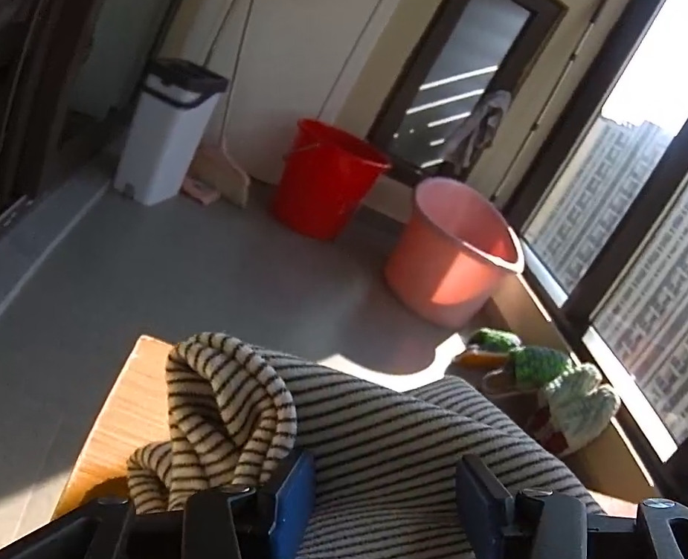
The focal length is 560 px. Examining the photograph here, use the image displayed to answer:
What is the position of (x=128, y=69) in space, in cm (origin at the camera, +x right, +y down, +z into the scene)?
(-74.9, -73.8, 172.7)

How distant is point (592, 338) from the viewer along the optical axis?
5.044 ft

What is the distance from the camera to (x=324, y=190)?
1773 millimetres

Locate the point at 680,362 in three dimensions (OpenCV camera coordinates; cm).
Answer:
(86.2, 19.7, 122.7)

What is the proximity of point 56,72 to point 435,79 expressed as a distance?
4.602 ft

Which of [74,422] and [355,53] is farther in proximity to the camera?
[355,53]

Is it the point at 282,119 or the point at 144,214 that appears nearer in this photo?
the point at 144,214

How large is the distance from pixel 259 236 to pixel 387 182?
684 millimetres

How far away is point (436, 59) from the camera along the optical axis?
1957 mm

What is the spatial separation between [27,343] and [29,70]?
22.26 inches

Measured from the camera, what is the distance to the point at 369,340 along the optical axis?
1.48 metres

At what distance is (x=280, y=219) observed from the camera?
6.073 ft

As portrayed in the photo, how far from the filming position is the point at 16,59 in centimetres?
95.2

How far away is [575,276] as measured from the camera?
1768mm

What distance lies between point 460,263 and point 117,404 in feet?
4.85

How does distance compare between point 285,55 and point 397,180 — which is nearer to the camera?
point 285,55

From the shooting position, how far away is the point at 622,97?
1.84m
